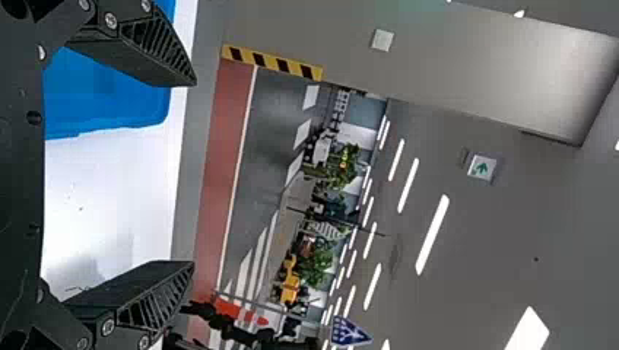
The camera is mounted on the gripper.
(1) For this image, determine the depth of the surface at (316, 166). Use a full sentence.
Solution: In camera coordinates, the surface at (316, 166) has a depth of 9.78 meters.
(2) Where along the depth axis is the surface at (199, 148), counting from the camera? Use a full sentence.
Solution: The distance between the camera and the surface at (199, 148) comes out to 2.49 meters.
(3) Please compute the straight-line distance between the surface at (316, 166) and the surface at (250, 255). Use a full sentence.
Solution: distance from the surface at (316, 166) to the surface at (250, 255) is roughly 4.71 meters
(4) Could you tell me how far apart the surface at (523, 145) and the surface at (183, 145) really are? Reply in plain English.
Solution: Straight-line distance, the surface at (523, 145) to the surface at (183, 145): 2.93 meters.
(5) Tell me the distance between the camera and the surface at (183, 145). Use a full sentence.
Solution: The camera is separated from the surface at (183, 145) by 2.25 meters.
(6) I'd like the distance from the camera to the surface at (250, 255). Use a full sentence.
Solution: The z-distance from the camera to the surface at (250, 255) is 5.54 meters.
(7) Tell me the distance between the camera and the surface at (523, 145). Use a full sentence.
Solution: In camera coordinates, the surface at (523, 145) has a depth of 2.88 meters.
